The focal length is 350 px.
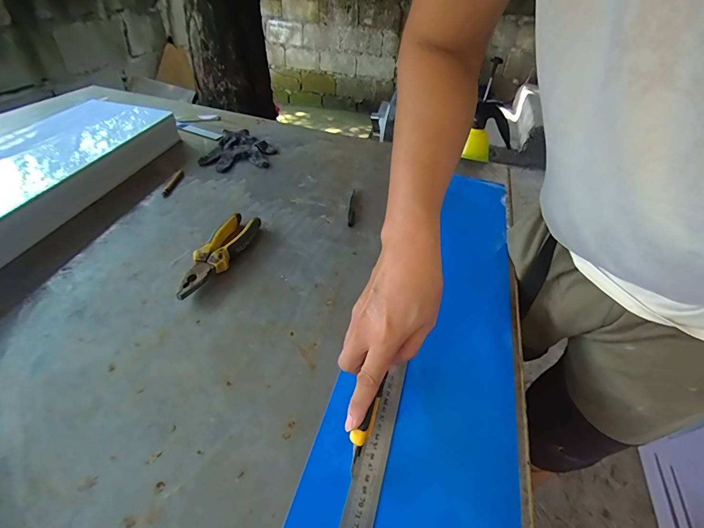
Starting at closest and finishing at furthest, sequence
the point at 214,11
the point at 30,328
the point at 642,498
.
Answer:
the point at 30,328
the point at 642,498
the point at 214,11

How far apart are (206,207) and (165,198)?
0.275 feet

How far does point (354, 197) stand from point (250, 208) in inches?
7.82

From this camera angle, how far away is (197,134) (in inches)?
33.38

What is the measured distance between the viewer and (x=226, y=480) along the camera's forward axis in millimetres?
324

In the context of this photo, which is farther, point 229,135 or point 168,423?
point 229,135

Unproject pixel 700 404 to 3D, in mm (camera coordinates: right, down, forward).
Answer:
(394, 158, 400)

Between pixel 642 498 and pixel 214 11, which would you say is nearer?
pixel 642 498

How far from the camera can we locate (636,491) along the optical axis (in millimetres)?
1011

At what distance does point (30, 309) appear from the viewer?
442 millimetres

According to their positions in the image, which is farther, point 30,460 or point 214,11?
point 214,11

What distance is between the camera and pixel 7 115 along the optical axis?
0.839 meters

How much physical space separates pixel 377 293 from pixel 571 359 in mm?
378

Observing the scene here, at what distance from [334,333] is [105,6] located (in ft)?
7.627

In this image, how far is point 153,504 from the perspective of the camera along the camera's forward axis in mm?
307

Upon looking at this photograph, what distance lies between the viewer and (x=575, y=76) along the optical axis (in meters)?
0.256

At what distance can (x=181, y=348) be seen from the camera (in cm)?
42.4

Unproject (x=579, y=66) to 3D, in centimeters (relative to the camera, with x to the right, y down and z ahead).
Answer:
(16.0, -13.8, 24.8)

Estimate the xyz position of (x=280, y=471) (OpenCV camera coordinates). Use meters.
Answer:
(-0.067, 0.195, 0.333)

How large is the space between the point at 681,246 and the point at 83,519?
1.664 feet

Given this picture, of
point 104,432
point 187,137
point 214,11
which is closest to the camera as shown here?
point 104,432

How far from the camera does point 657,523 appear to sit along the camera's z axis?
0.960m

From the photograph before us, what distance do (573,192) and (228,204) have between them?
21.44 inches
